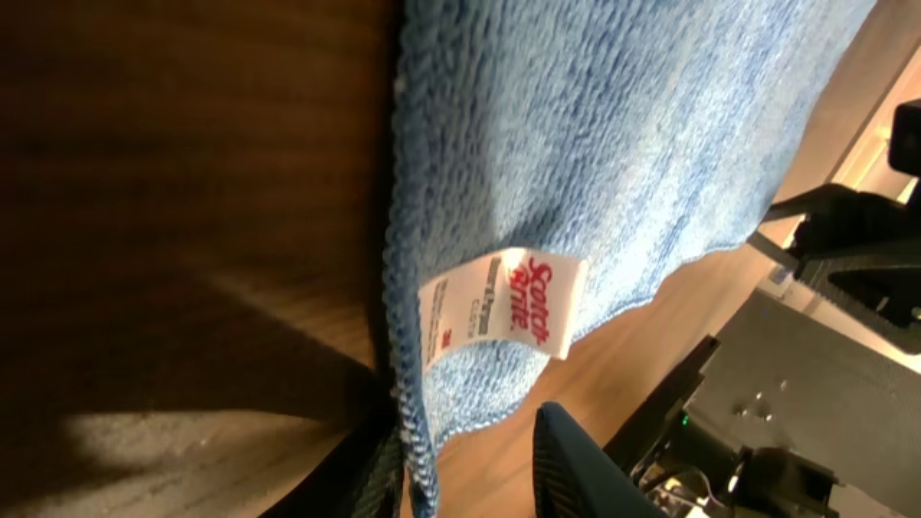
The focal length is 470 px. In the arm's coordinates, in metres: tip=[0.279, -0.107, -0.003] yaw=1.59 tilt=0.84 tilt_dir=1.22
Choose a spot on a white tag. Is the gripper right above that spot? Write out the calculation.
White tag: at (507, 297)
Spot straight below the gripper: (430, 399)
Error right in the image ≈ 0.019 m
Error up in the image ≈ 0.019 m
Image right, in the arm's axes = (cos(yaw), sin(yaw)) = (cos(1.59), sin(1.59)) = (-0.019, 1.000)
Image up, in the arm's axes = (-sin(yaw), cos(yaw)) = (-1.000, -0.019)
Move = error right · image right + error up · image up = 0.019 · (-0.019, 1.000) + 0.019 · (-1.000, -0.019) = (-0.019, 0.019) m
Goal = tip + move = (0.279, -0.107) + (-0.019, 0.019) = (0.260, -0.088) m
Length of the move = √((-0.019)² + 0.019²) = 0.027 m
Lined up (within 0.02 m)? 0.027 ≥ 0.02, so no
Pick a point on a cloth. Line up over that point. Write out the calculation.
Cloth: at (599, 117)
Spot straight below the gripper: (430, 399)
Error right in the image ≈ 0.044 m
Error up in the image ≈ 0.050 m
Image right, in the arm's axes = (cos(yaw), sin(yaw)) = (cos(1.59), sin(1.59)) = (-0.019, 1.000)
Image up, in the arm's axes = (-sin(yaw), cos(yaw)) = (-1.000, -0.019)
Move = error right · image right + error up · image up = 0.044 · (-0.019, 1.000) + 0.050 · (-1.000, -0.019) = (-0.051, 0.043) m
Goal = tip + move = (0.279, -0.107) + (-0.051, 0.043) = (0.228, -0.064) m
Length of the move = √((-0.051)² + 0.043²) = 0.067 m
Lined up already (within 0.02 m)? 0.067 ≥ 0.02, so no
